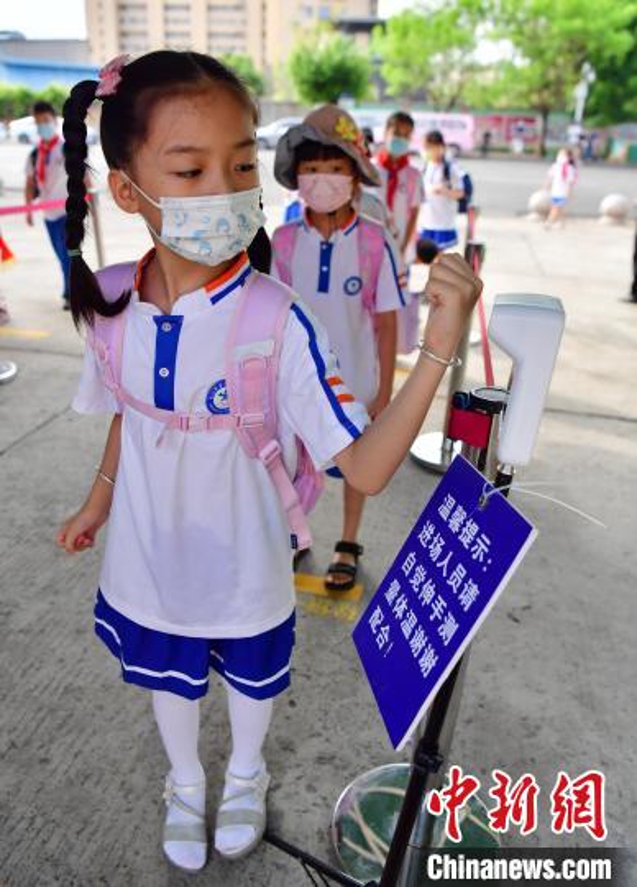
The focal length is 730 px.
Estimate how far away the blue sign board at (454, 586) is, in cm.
97.4
